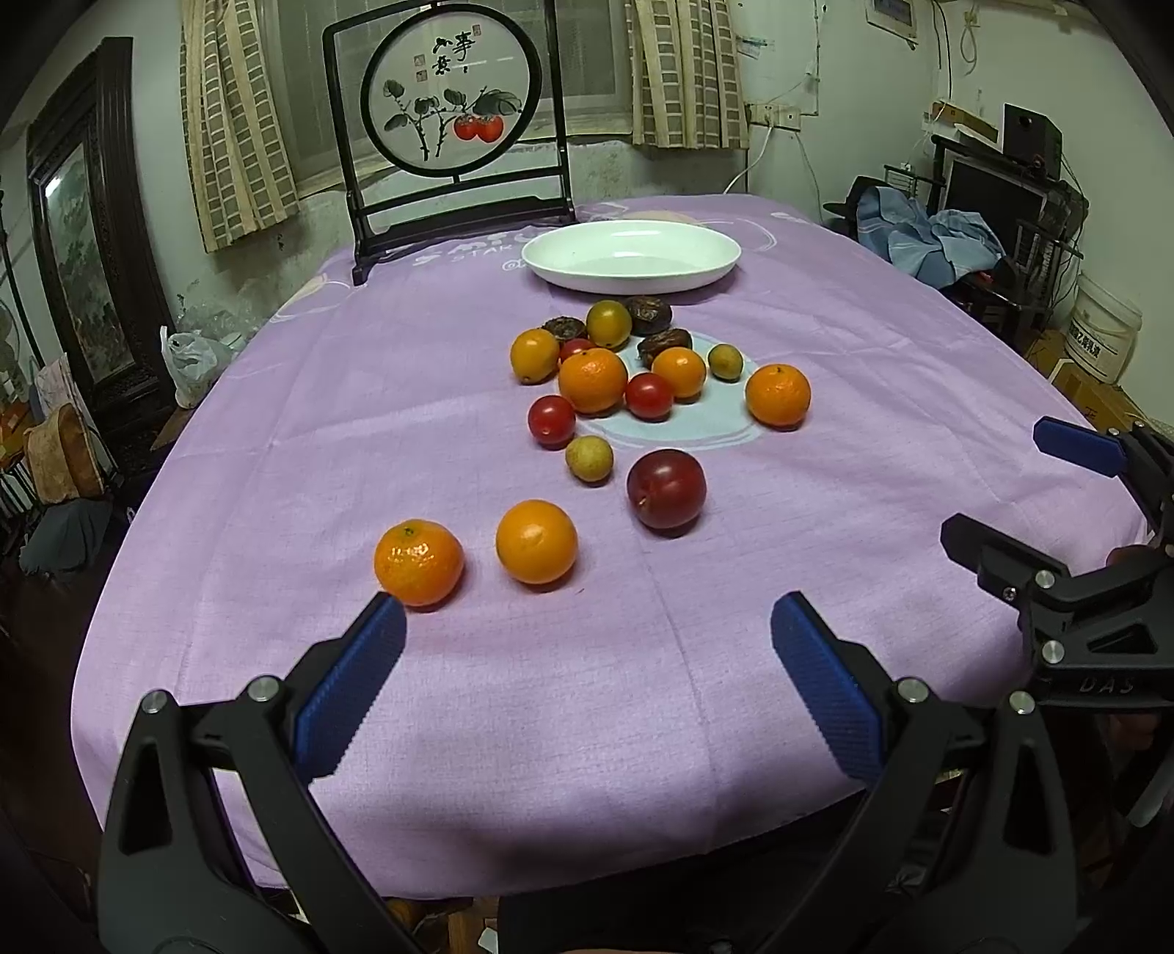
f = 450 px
> Scanning the photo from the right edge inward, does the dark-framed round screen show up later than the dark red plum?
yes
> Putting the dark red plum and the dark-framed round screen in a lunchbox without changing their sideways order in the image, on which side does the dark-framed round screen end up: left or right?
left
